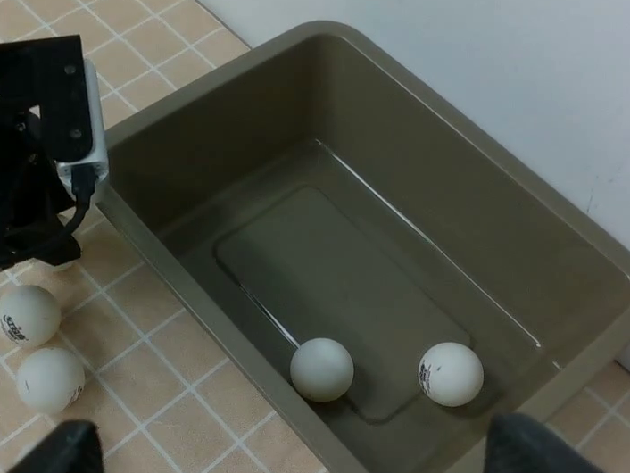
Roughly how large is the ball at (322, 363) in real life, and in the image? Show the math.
True size ≈ 3.9 cm
Edge pixels: (322, 338), (322, 402)
Size in pixels = 402 − 338 = 64 px
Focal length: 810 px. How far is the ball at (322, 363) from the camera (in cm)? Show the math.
Depth = focal length × true size ÷ size in pixels = 810 × 3.9 ÷ 64 = 49.4 cm
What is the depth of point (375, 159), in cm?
59.6
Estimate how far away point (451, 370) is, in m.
0.49
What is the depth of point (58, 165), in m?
0.42
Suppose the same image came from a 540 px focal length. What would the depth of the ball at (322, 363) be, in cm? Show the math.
Depth = focal length × true size ÷ size in pixels = 540 × 3.9 ÷ 64 = 32.9 cm
